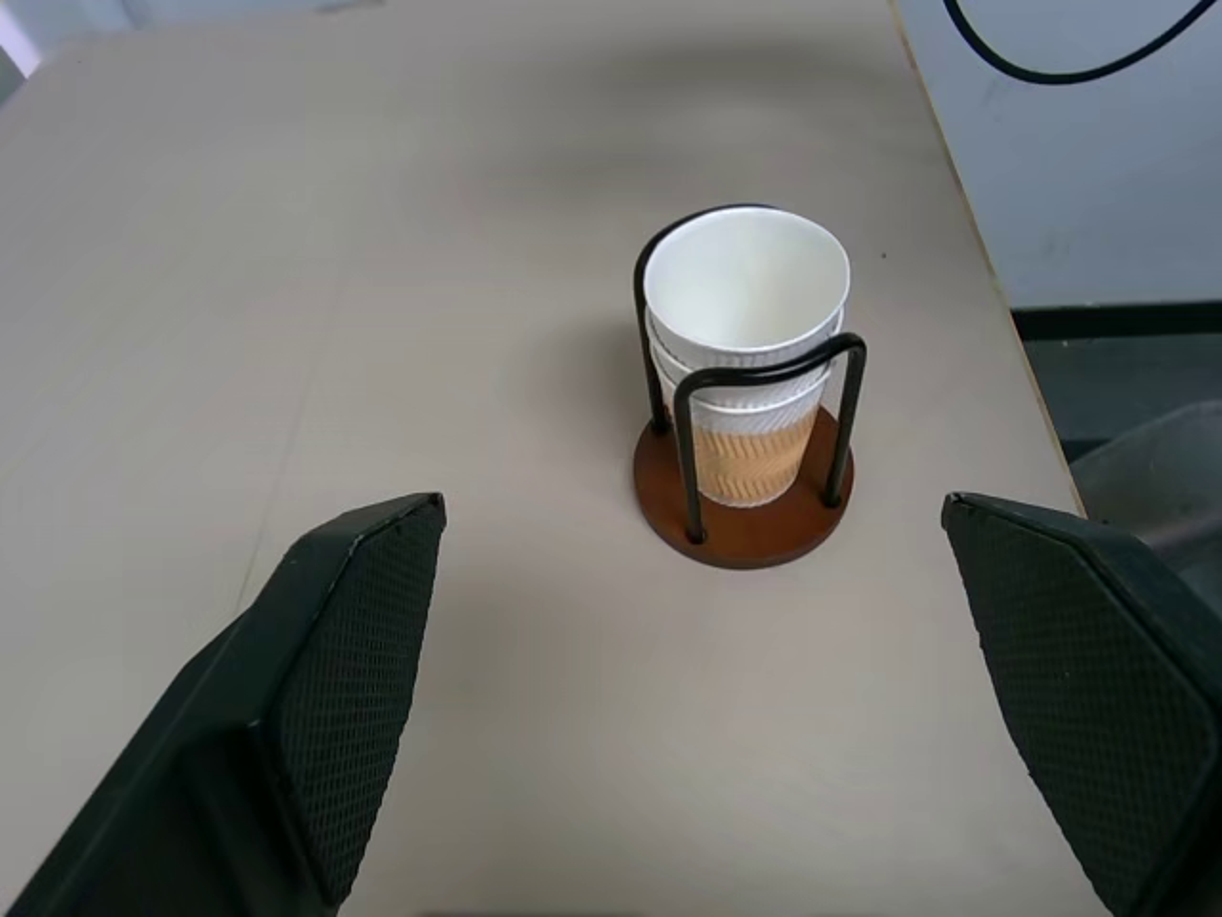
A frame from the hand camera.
From the image, the width of the paper cup located at column 745, row 281 is estimated at 72 millimeters.
The paper cup located at column 745, row 281 lies at roughly 295 millimeters from the camera.
